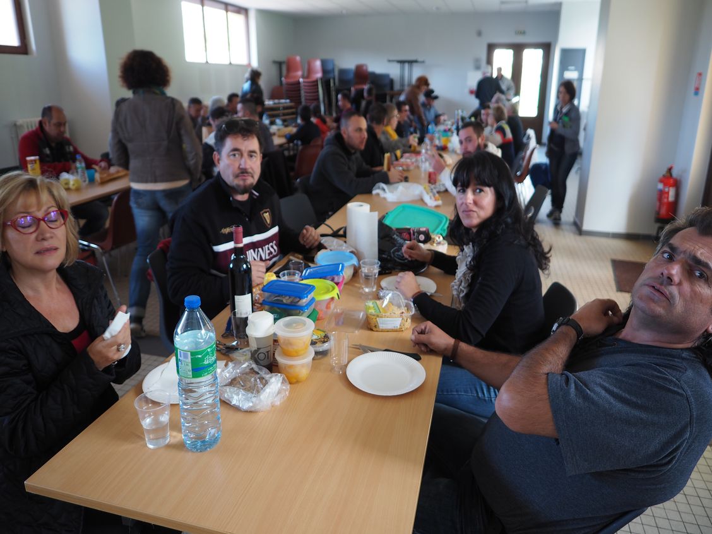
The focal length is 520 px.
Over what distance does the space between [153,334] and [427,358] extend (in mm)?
2327

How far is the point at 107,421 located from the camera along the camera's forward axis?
1265 millimetres

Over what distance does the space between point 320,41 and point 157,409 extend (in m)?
14.3

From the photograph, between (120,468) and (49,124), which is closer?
(120,468)

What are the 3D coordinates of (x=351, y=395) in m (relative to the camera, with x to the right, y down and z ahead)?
(-0.01, 0.34, 1.37)

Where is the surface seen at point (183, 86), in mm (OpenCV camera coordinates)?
(-3172, -3324, 9531)

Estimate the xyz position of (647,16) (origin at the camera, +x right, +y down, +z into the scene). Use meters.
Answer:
(2.58, -2.22, 4.57)

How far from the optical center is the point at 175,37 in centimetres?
900

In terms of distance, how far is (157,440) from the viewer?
1.18m

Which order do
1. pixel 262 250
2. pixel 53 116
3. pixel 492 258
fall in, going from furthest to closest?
pixel 53 116 → pixel 262 250 → pixel 492 258

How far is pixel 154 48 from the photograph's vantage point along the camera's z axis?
836cm

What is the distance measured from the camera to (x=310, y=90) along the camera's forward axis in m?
12.1

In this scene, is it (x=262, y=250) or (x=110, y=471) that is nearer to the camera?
(x=110, y=471)

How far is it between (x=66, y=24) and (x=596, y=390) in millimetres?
7712

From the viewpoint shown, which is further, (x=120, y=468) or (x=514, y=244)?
(x=514, y=244)

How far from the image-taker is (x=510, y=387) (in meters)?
1.14

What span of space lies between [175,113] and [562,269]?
335 cm

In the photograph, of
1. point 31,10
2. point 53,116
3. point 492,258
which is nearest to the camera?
point 492,258

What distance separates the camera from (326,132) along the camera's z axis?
676cm

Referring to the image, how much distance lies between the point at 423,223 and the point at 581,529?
200cm

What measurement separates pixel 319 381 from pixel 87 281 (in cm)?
74

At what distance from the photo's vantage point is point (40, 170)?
389 cm

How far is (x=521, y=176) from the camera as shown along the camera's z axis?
17.5ft
